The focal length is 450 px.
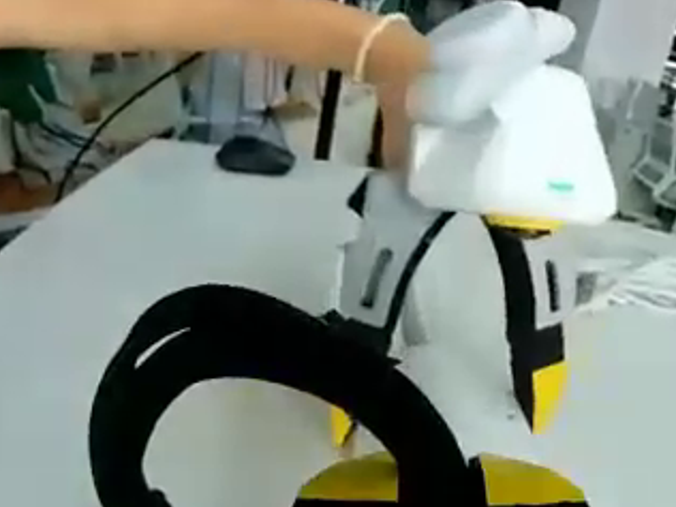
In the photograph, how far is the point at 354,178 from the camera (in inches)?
22.48

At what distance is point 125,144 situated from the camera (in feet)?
3.065

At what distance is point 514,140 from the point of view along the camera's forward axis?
119 millimetres

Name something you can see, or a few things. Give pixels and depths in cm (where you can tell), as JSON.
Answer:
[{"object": "strip", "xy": [242, 334], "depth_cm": 9.9}, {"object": "cable", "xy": [191, 392]}]

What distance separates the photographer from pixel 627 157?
3.067m

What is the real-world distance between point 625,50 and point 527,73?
15.800ft

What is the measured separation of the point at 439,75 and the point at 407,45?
7.5cm

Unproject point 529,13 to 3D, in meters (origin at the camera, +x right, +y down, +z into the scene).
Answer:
(0.052, -0.070, 0.109)

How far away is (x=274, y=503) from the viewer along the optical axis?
18.2 cm

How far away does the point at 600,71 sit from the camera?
368.1 centimetres

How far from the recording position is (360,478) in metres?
0.097

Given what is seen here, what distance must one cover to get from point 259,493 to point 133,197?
0.343 m

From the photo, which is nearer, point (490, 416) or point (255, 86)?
point (490, 416)

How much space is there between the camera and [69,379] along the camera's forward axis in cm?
22.2

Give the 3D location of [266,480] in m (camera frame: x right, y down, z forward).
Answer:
(-0.038, 0.105, 0.193)

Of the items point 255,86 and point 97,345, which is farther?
point 255,86

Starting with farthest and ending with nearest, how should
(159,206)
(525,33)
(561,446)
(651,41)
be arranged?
1. (651,41)
2. (159,206)
3. (561,446)
4. (525,33)

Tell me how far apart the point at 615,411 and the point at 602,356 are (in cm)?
6.4
